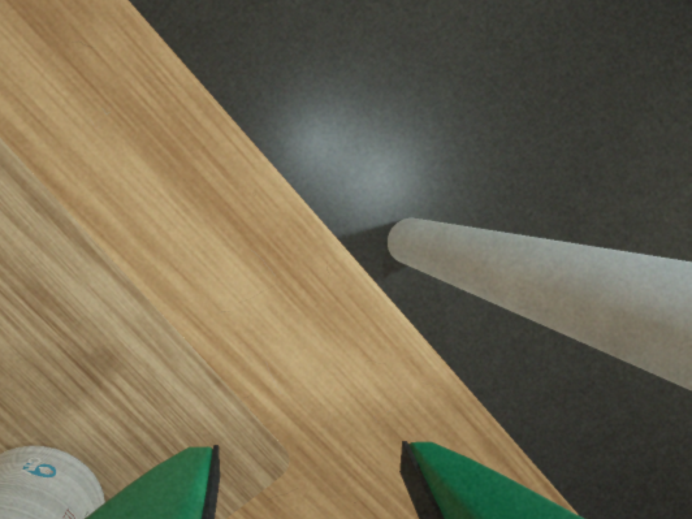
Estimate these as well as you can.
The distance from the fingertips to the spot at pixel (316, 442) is 5.6 inches.
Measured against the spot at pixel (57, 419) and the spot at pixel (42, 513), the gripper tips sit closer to the spot at pixel (42, 513).
